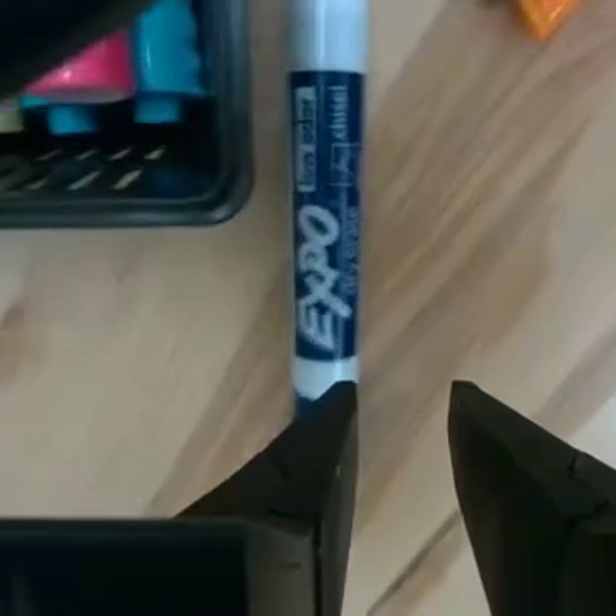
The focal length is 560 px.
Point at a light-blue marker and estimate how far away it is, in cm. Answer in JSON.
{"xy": [327, 28], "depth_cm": 11.2}
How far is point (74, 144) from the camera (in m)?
0.103
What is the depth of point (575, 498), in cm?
6.3
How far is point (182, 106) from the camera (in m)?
0.106
